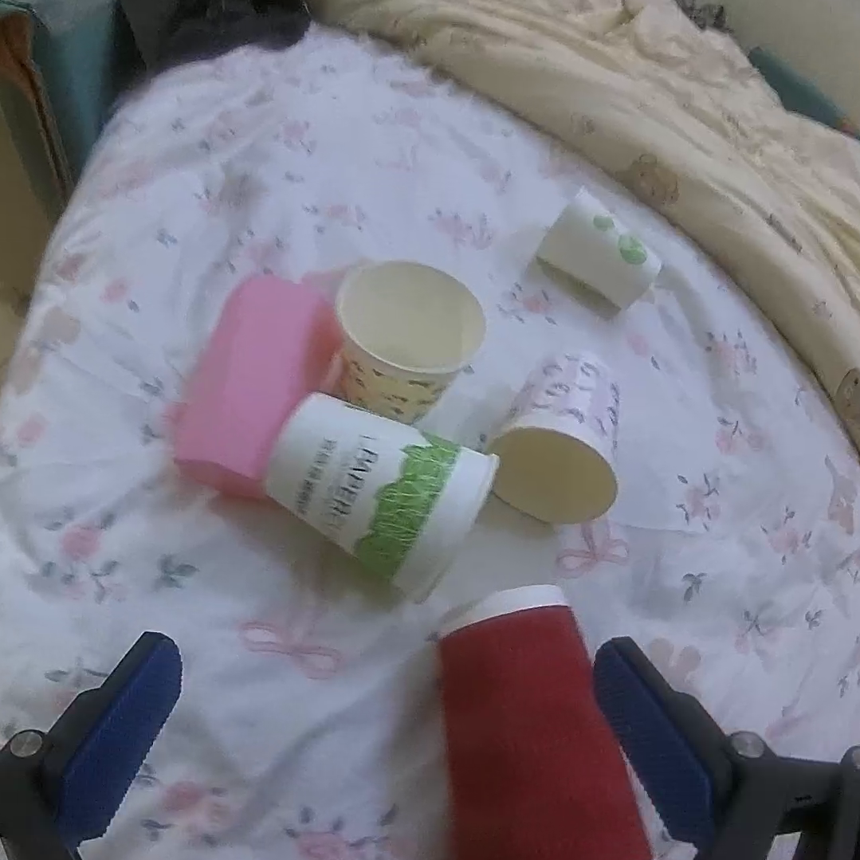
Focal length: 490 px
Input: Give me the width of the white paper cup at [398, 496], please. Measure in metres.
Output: 0.055
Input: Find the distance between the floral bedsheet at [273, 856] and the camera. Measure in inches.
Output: 6.8
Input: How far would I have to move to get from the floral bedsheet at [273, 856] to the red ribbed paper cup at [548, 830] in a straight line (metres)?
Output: 0.122
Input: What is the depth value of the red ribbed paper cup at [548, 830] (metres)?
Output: 0.136
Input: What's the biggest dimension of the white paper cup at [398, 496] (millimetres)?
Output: 83
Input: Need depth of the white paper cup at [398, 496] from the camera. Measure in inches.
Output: 7.2
